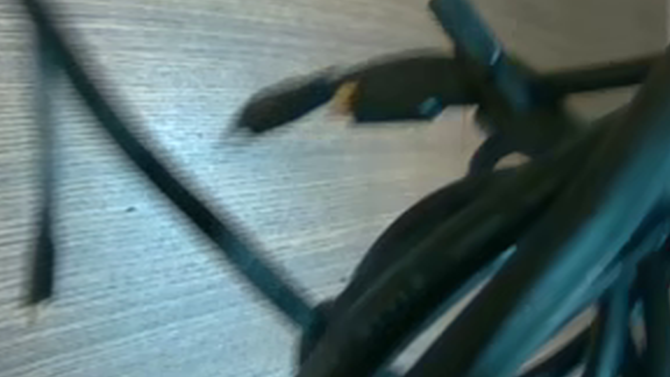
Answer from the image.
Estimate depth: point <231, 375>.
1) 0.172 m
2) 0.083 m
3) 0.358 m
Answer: 3) 0.358 m
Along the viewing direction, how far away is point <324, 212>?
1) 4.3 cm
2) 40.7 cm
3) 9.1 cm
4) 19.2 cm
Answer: 2) 40.7 cm
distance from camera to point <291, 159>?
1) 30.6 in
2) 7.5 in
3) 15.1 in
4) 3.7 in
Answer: 3) 15.1 in
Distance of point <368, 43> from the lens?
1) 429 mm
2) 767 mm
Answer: 1) 429 mm
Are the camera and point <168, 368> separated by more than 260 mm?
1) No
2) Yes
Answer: 2) Yes
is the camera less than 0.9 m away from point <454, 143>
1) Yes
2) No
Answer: 1) Yes
